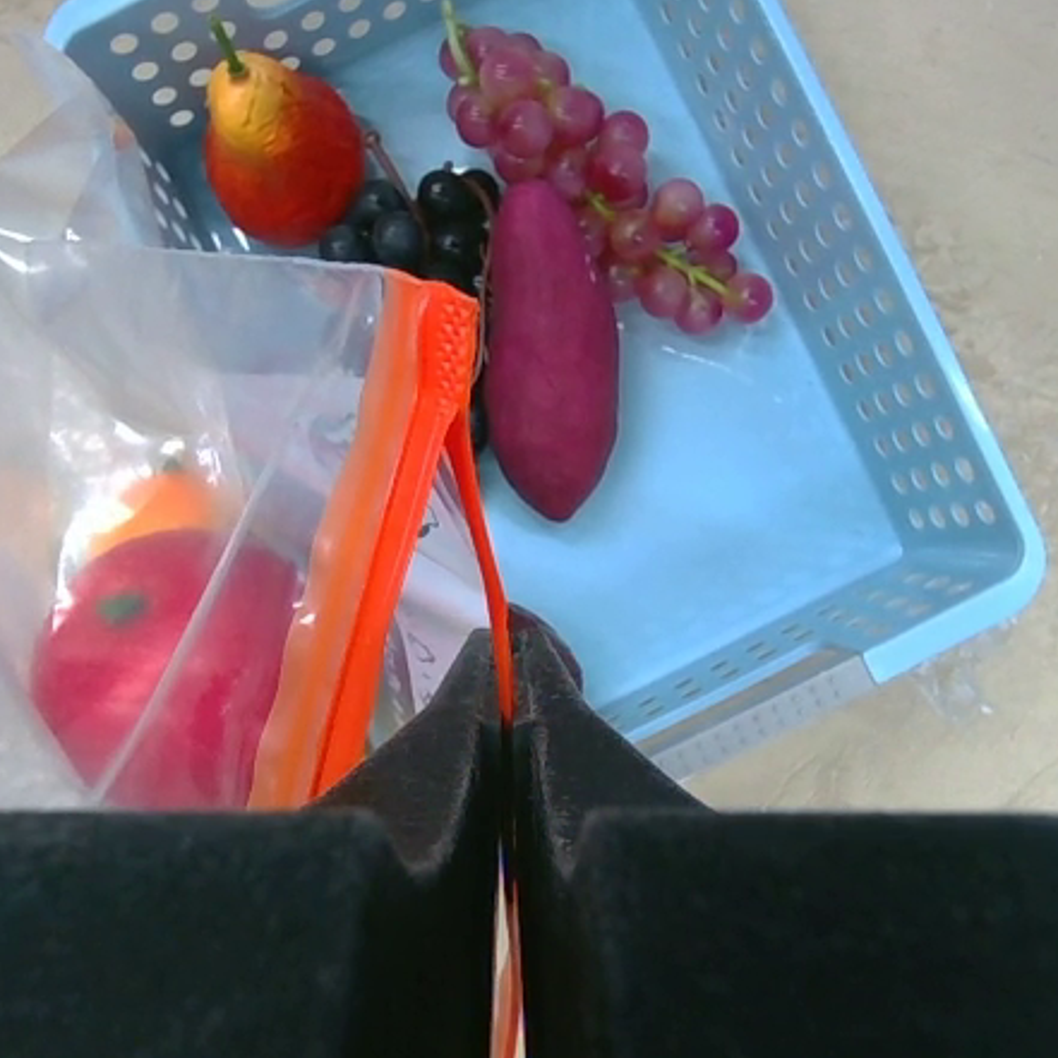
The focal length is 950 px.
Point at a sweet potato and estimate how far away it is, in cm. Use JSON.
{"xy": [555, 351], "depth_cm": 31.3}
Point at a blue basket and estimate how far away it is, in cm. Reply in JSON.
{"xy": [804, 524], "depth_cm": 36.4}
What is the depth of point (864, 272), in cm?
29.8
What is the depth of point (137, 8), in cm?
28.9
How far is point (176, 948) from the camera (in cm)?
3.2
